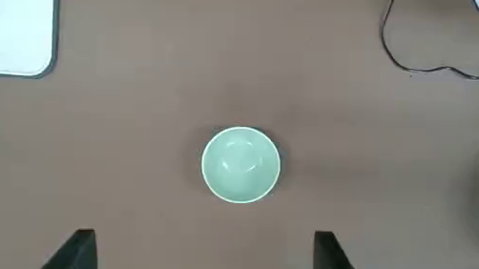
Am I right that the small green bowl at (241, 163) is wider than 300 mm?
No.
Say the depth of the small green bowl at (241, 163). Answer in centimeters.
~62 cm.
